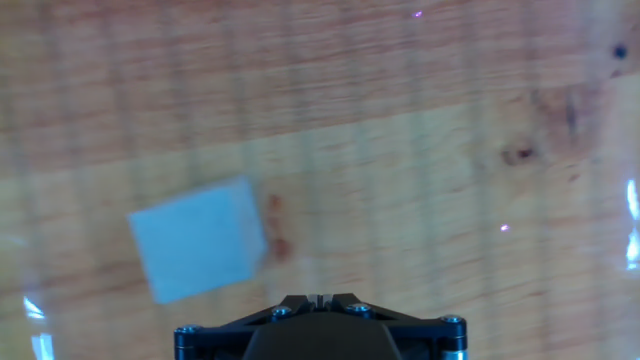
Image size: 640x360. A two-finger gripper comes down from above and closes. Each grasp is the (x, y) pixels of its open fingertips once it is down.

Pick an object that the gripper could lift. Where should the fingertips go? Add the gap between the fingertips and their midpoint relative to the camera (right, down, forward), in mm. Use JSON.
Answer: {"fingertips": [[191, 176], [218, 294]], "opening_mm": 84, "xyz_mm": [-81, 34, 309]}

